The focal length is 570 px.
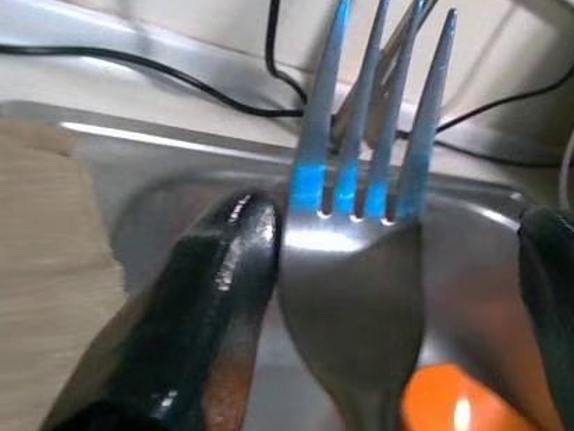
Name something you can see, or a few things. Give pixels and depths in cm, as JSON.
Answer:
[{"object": "fork", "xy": [365, 257], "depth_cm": 10.0}]

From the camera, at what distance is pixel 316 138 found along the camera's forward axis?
103 mm

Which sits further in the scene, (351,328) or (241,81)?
(241,81)

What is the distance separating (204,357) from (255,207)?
37 mm

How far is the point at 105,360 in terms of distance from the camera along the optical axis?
66 millimetres

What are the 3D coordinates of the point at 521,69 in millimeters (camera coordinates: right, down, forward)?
(280, -173, 632)

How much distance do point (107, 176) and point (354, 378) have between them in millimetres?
246

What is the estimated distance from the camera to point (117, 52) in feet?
1.30

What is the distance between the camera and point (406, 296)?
0.10 m

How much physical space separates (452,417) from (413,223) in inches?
19.09

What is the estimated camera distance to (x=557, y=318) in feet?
0.26

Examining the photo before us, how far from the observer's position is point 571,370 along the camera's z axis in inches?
2.96

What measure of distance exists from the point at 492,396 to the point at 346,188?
20.85 inches

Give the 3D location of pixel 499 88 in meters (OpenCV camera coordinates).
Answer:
(0.254, -0.150, 0.638)

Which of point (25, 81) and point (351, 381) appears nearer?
point (351, 381)

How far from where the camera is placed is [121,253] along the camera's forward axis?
0.988 ft

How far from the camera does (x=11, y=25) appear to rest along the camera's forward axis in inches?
13.99

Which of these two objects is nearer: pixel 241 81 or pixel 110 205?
pixel 110 205
